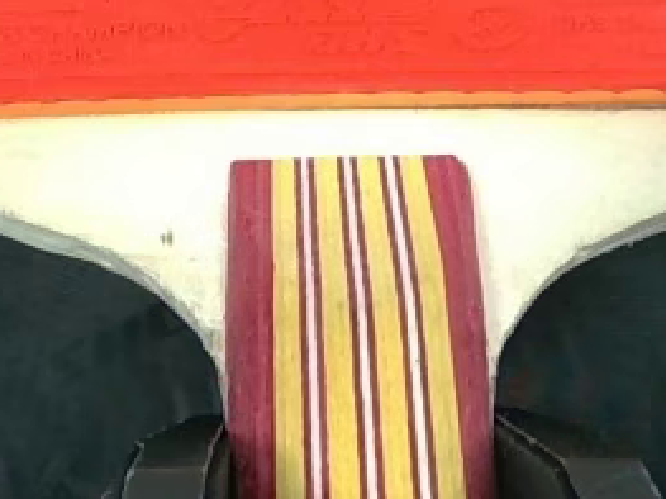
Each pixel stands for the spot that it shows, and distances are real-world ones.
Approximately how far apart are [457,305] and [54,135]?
47mm

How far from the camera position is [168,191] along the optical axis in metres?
0.11

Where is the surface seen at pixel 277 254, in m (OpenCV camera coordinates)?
(-0.006, 0.001, 0.098)

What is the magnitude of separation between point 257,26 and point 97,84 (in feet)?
0.06

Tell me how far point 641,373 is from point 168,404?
58mm

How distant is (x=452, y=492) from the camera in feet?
0.28

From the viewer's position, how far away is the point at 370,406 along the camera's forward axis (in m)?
0.09

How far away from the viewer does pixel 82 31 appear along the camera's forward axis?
110mm

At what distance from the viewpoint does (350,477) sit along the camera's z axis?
8.4 cm

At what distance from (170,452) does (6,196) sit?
39 millimetres

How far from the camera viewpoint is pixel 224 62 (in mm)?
111

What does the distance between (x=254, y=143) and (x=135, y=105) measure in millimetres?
14

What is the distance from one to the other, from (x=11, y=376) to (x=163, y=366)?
19 millimetres

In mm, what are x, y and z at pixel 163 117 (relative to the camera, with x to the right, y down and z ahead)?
(-18, -14, 108)

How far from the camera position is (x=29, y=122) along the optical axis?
0.350ft

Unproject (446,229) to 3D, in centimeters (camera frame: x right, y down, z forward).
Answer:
(1.1, -0.2, 10.0)

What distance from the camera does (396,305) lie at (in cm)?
9.4

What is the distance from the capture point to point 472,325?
94mm
